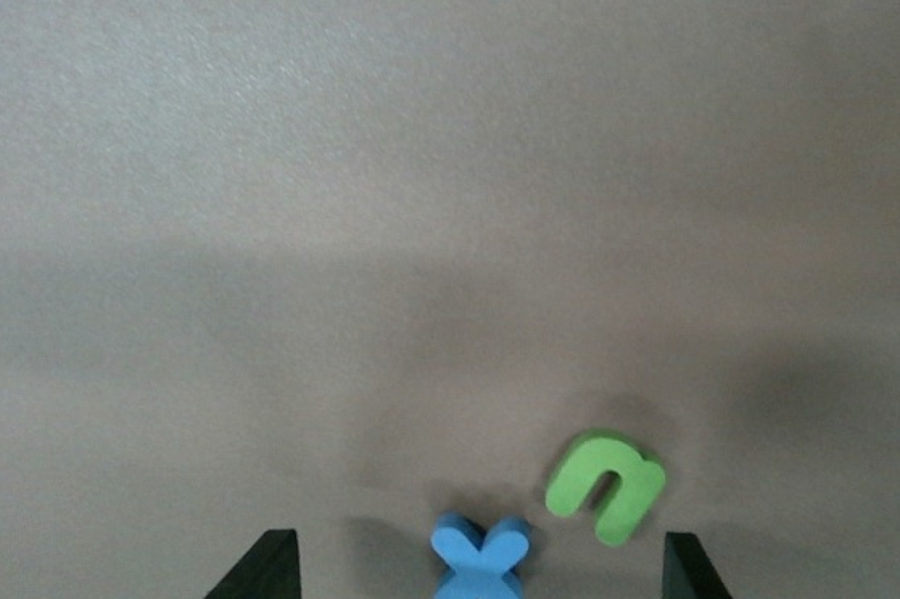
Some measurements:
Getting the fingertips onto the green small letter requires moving 3 centimetres to the right, 3 centimetres up and 1 centimetre back.
